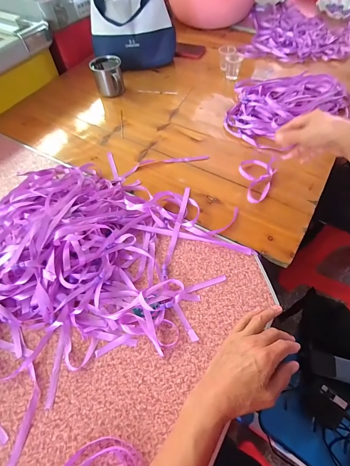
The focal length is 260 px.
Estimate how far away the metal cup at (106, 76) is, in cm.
73.2
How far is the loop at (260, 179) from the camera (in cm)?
55.0
